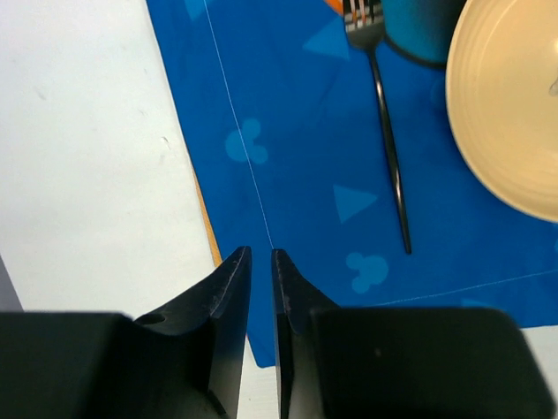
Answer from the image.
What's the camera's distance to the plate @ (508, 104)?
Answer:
Approximately 23.9 centimetres
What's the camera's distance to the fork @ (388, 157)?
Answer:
Approximately 25.9 centimetres
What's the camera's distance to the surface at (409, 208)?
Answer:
Approximately 26.7 centimetres
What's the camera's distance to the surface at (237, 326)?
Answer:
Approximately 9.9 centimetres
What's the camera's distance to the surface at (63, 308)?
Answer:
Approximately 32.8 centimetres
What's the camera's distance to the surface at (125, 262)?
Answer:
Approximately 30.8 centimetres
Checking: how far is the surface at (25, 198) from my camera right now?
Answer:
Approximately 30.7 centimetres
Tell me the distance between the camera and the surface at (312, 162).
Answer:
Approximately 26.8 centimetres
